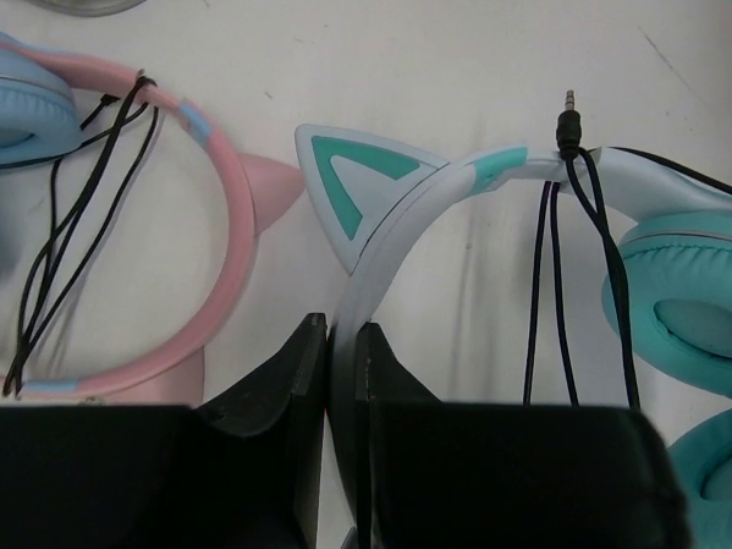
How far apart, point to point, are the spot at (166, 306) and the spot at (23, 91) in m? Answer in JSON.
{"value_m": 0.123}
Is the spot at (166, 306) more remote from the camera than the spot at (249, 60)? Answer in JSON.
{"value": false}
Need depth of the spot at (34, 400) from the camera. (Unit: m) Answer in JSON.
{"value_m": 0.242}
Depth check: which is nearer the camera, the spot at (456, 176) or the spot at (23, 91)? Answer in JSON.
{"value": "spot at (456, 176)"}
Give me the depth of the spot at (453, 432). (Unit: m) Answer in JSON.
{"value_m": 0.034}
